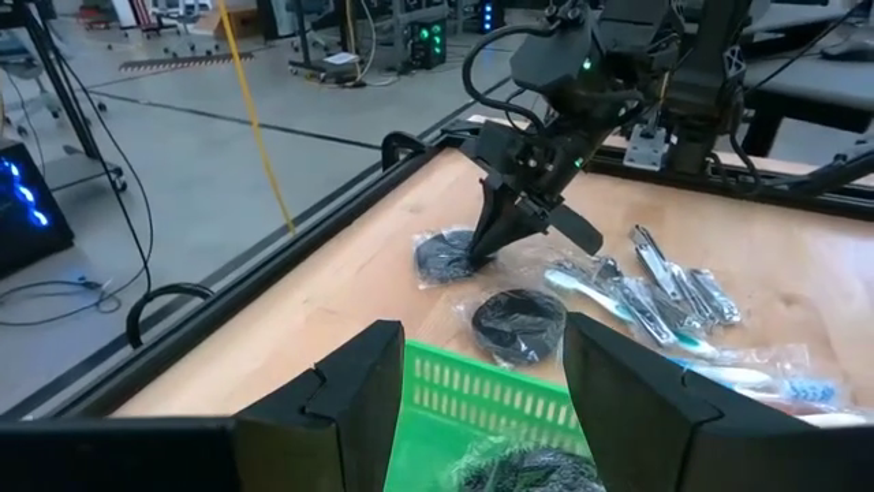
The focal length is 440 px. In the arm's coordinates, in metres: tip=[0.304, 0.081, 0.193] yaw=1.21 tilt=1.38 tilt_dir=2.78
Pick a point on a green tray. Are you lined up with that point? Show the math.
Green tray: at (478, 390)
Where the gripper would land if lowered straight down: below the picture
Error right in the picture: about 0.017 m
Error up in the picture: about 0.117 m
Picture right, in the arm's axes = (cos(yaw), sin(yaw)) = (cos(1.21), sin(1.21)) = (0.353, 0.936)
Picture up, in the arm's axes = (-sin(yaw), cos(yaw)) = (-0.936, 0.353)
Move = error right * picture right + error up * picture up = 0.017 * (0.353, 0.936) + 0.117 * (-0.936, 0.353) = (-0.104, 0.057) m
Target = tip + move = (0.304, 0.081) + (-0.104, 0.057) = (0.200, 0.138) m
Distance to move = sqrt((-0.104)^2 + 0.057^2) = 0.119 m
Lined up (within 0.02 m)? 0.119 >= 0.02, so no
